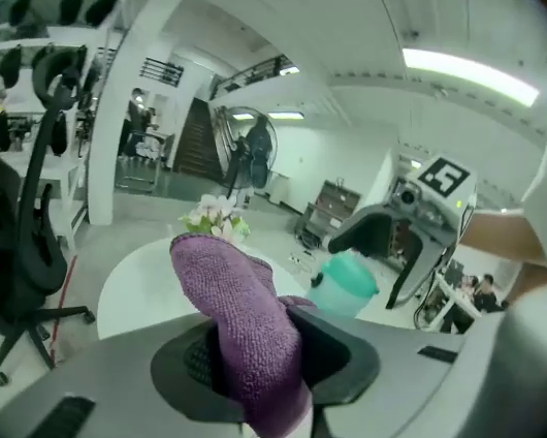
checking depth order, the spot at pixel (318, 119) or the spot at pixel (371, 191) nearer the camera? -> The spot at pixel (371, 191).
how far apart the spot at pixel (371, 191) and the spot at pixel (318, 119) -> 7.5ft.
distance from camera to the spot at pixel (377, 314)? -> 5.6ft.
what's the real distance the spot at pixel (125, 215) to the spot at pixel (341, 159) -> 12.9ft.
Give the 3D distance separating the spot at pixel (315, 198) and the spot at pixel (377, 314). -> 8.7ft.
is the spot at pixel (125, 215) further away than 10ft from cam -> No.
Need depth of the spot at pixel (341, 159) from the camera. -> 10.8ft.
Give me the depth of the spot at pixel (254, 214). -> 8.7ft.
